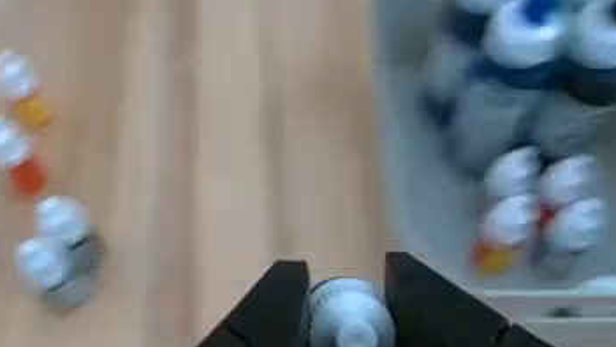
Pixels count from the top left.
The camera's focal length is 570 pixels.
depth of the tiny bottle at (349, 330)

The distance from the camera to the tiny bottle at (349, 330) is 87 mm.

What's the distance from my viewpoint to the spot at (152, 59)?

The camera is separated from the spot at (152, 59) by 366 mm.

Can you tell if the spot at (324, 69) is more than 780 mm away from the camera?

No

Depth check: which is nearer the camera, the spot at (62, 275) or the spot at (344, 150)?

Looking at the spot at (62, 275) and the spot at (344, 150), the camera sits closer to the spot at (62, 275).

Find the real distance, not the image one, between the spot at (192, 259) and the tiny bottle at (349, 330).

Between the spot at (192, 259) and the tiny bottle at (349, 330), the distance is 207 mm.

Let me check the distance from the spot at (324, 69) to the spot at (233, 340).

The spot at (324, 69) and the spot at (233, 340) are 305 mm apart.

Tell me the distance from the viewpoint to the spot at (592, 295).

The estimated depth of the spot at (592, 295) from the camera is 201 mm.

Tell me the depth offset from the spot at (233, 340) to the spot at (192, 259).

The front-to-back separation from the spot at (233, 340) back to the spot at (192, 259) is 214 mm.

